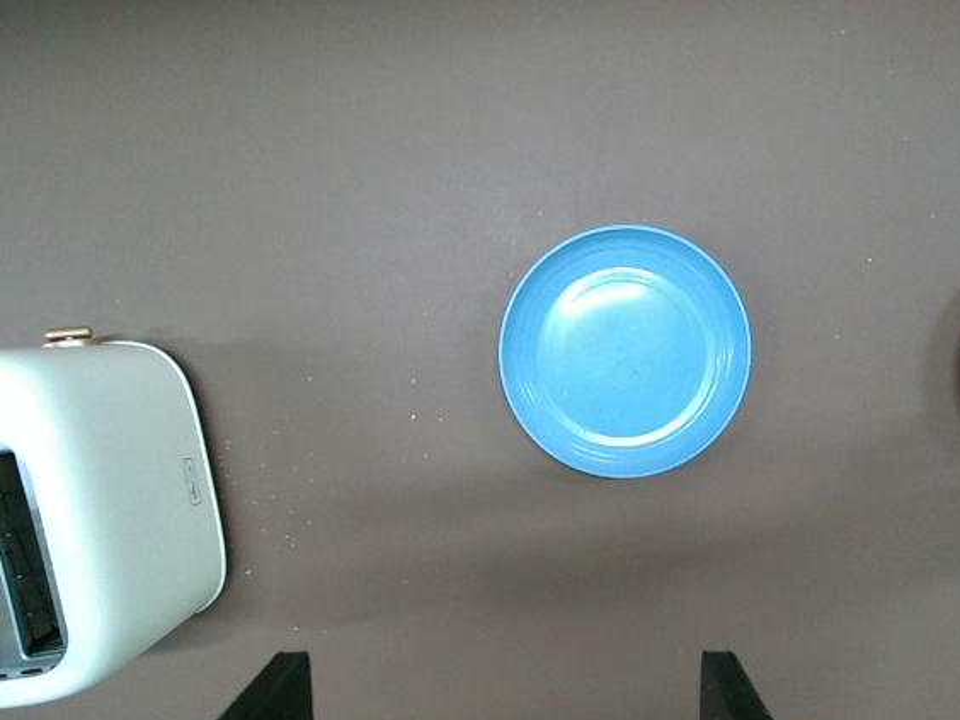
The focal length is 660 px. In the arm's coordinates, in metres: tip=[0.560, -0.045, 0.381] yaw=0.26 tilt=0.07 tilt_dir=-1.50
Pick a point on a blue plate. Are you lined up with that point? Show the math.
Blue plate: pixel (625, 344)
Where the gripper would land: (543, 422)
Error right in the picture: about 0.068 m
Error up in the picture: about 0.061 m
Picture right, in the arm's axes = (cos(yaw), sin(yaw)) = (cos(0.26), sin(0.26)) = (0.966, 0.257)
Picture up, in the arm's axes = (-sin(yaw), cos(yaw)) = (-0.257, 0.966)
Move = error right * picture right + error up * picture up = 0.068 * (0.966, 0.257) + 0.061 * (-0.257, 0.966) = (0.050, 0.076) m
New position = tip + move = (0.560, -0.045) + (0.050, 0.076) = (0.610, 0.031) m
Distance to move = sqrt(0.050^2 + 0.076^2) = 0.091 m
Lined up (within 0.02 m)? 0.091 >= 0.02, so no
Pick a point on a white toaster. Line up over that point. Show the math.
White toaster: pixel (111, 531)
Where the gripper would land: (543, 422)
Error right in the picture: about -0.272 m
Error up in the picture: about -0.042 m
Picture right, in the arm's axes = (cos(yaw), sin(yaw)) = (cos(0.26), sin(0.26)) = (0.966, 0.257)
Picture up, in the arm's axes = (-sin(yaw), cos(yaw)) = (-0.257, 0.966)
Move = error right * picture right + error up * picture up = -0.272 * (0.966, 0.257) + (-0.042) * (-0.257, 0.966) = (-0.252, -0.110) m
New position = tip + move = (0.560, -0.045) + (-0.252, -0.110) = (0.308, -0.155) m
Distance to move = sqrt((-0.252)^2 + (-0.110)^2) = 0.275 m
Lined up before the move (within 0.02 m)? 0.275 >= 0.02, so no
